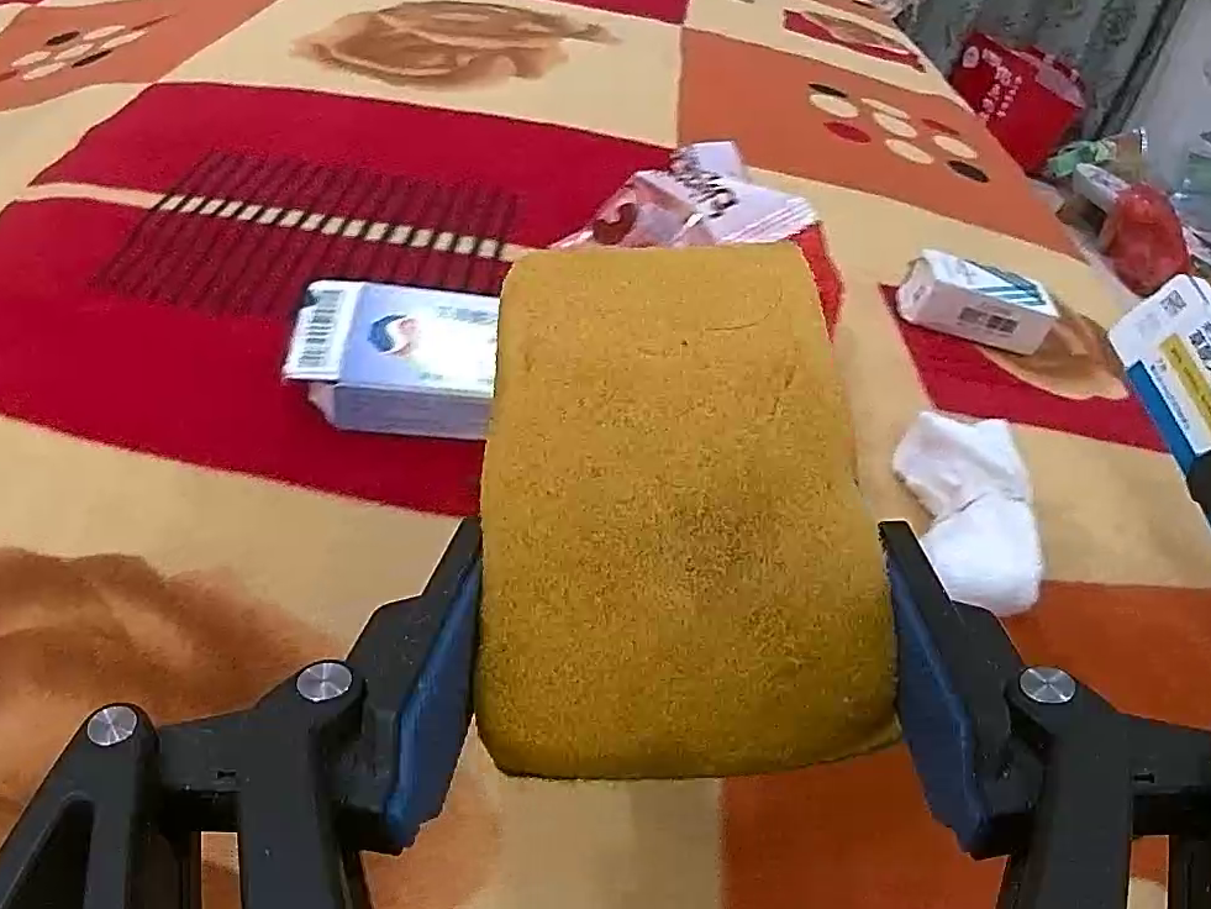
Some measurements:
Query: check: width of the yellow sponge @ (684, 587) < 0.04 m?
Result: No.
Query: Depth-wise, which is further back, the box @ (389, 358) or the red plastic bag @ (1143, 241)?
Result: Probably the red plastic bag.
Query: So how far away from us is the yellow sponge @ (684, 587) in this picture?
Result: I'd say 0.104 m.
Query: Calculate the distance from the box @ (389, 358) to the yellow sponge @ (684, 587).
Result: Somewhere around 0.146 m.
